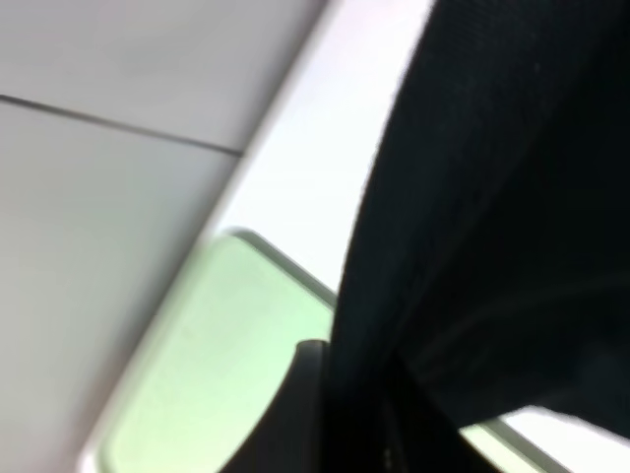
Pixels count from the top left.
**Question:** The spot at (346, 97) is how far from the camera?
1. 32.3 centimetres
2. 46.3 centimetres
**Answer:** 2. 46.3 centimetres

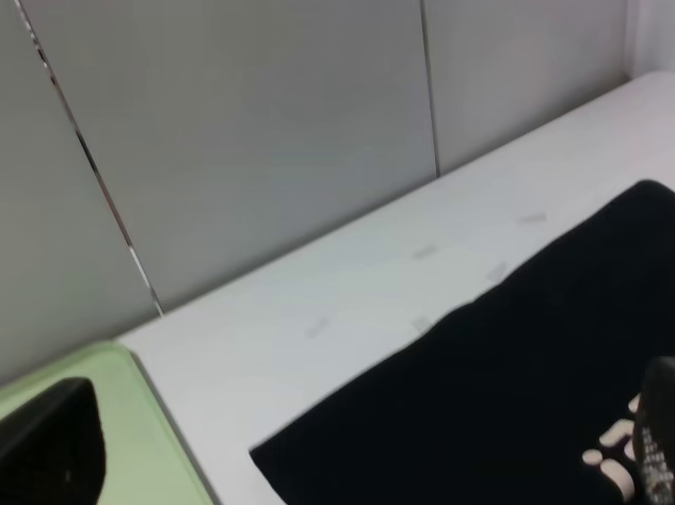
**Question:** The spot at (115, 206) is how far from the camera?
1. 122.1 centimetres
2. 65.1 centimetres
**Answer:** 2. 65.1 centimetres

